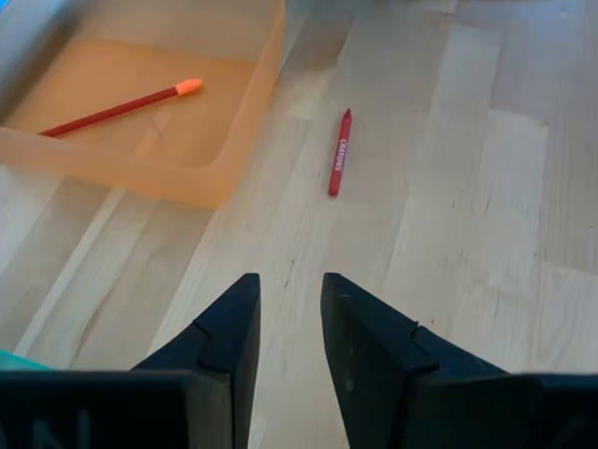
**Question:** Am I, at my fingertips, closer than 0.12 m to the red pencil at (340,157)?
a. No
b. Yes
**Answer:** a. No

**Question:** How far left or right, up or down, and forward or back must the fingertips move to reach the orange translucent plastic bin at (69,56)?
a. 0.208 m right, 0.082 m down and 0.366 m forward
b. 0.208 m left, 0.082 m up and 0.366 m forward
c. 0.208 m left, 0.082 m down and 0.366 m forward
d. 0.208 m right, 0.082 m up and 0.366 m forward
**Answer:** b. 0.208 m left, 0.082 m up and 0.366 m forward

